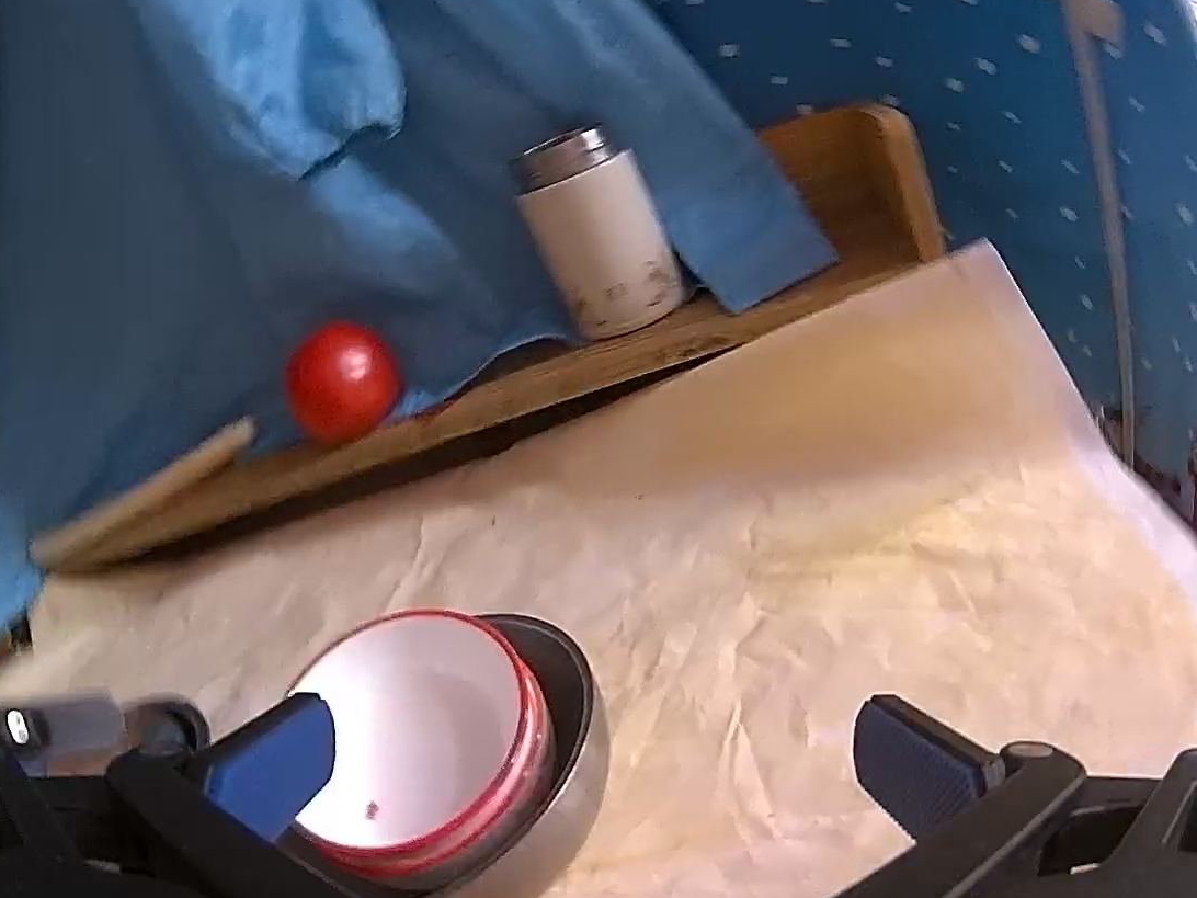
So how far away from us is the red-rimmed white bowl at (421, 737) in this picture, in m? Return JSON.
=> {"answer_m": 0.253}
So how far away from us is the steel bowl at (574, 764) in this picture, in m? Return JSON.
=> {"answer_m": 0.211}
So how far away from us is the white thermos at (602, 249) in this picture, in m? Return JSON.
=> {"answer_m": 0.407}
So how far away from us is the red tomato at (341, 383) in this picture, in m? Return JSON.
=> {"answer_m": 0.448}
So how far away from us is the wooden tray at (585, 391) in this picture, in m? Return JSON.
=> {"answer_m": 0.419}
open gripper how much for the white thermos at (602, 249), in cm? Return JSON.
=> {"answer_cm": 6.6}
